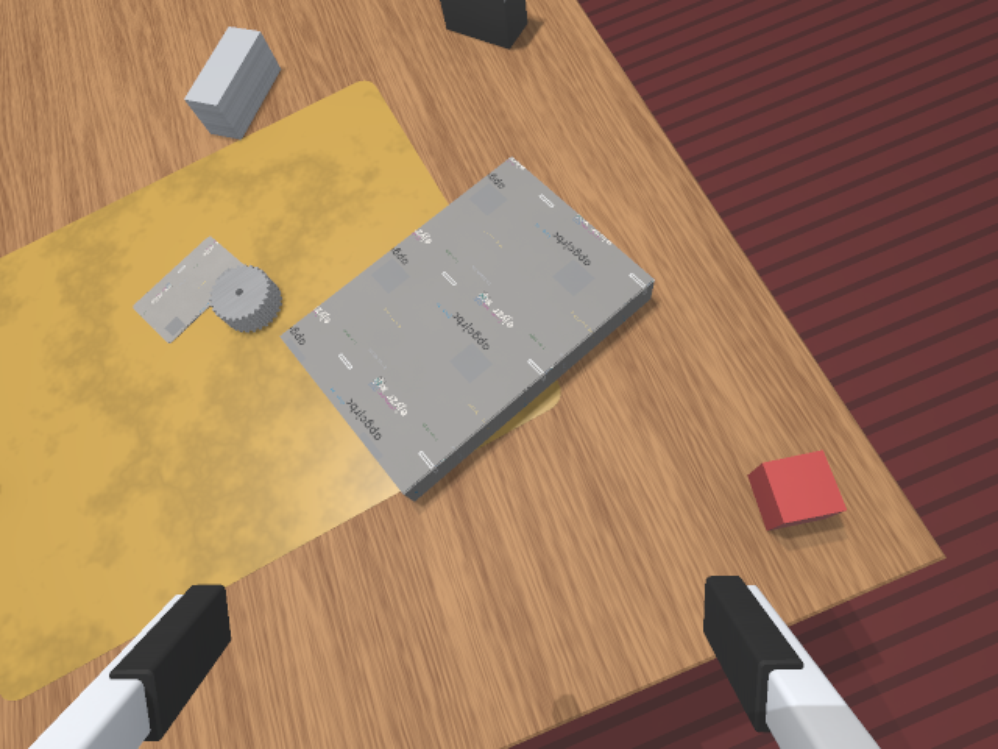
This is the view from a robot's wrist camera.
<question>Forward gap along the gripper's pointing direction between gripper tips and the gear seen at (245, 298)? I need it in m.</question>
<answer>The along-axis distance from the fingertips to the gear seen at (245, 298) works out to 0.349 m.</answer>
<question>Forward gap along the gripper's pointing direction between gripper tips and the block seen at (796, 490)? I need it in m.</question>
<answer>The along-axis distance from the fingertips to the block seen at (796, 490) works out to 0.219 m.</answer>
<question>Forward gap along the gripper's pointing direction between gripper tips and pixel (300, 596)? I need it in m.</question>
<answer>The along-axis distance from the fingertips to pixel (300, 596) works out to 0.249 m.</answer>
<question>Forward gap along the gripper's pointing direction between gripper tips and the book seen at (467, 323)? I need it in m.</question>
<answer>The along-axis distance from the fingertips to the book seen at (467, 323) works out to 0.309 m.</answer>
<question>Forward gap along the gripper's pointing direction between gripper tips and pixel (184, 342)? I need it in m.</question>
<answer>The along-axis distance from the fingertips to pixel (184, 342) works out to 0.361 m.</answer>
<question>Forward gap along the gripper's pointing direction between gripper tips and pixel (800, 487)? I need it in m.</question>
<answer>The along-axis distance from the fingertips to pixel (800, 487) works out to 0.219 m.</answer>
